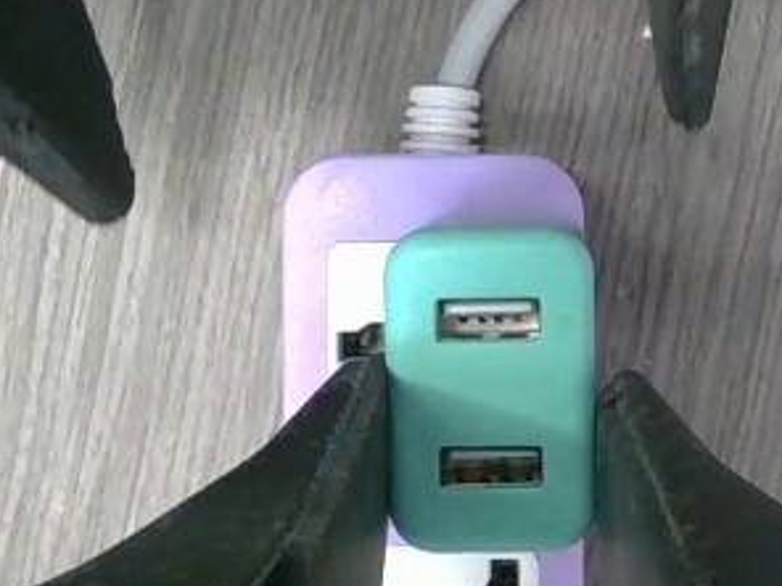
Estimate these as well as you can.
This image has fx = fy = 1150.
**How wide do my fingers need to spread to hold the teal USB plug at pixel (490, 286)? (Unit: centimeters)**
Approximately 2.5 centimeters.

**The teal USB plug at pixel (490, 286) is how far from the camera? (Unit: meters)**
Maybe 0.139 meters.

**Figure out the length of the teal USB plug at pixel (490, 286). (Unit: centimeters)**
It's about 3.9 centimeters long.

